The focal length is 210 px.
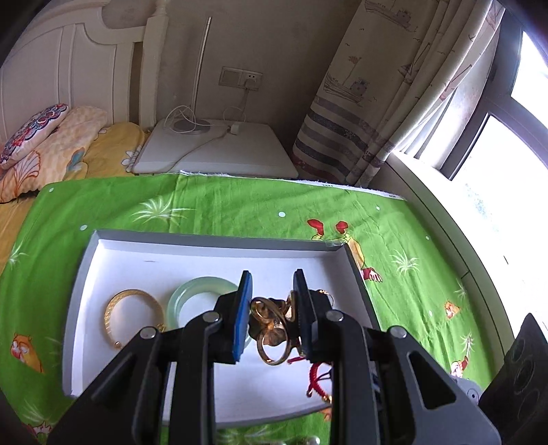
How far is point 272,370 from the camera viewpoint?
0.510 feet

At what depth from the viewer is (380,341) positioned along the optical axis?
0.224 ft

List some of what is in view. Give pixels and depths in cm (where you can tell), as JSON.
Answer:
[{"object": "red cord", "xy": [317, 377]}, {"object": "white floor", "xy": [214, 265], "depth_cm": 21.2}]

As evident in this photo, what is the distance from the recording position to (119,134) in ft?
1.91

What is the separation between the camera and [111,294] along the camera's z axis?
152 mm

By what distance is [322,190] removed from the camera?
369mm

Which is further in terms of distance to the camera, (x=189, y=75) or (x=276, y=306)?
(x=189, y=75)

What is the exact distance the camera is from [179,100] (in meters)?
0.72

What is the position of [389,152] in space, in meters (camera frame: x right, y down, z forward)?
(0.309, -0.194, 0.474)

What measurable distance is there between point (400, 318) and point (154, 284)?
29.8cm

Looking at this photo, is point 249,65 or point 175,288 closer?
point 175,288

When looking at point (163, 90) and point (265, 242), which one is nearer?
point (265, 242)

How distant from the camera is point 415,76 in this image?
366mm

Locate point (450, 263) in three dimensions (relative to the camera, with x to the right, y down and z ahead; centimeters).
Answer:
(40.0, 8.7, 34.5)

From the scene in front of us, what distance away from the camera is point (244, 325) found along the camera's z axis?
0.281ft

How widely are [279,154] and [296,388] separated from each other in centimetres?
72.5

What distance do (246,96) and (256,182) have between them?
68.9 cm

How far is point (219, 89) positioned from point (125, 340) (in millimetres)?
916
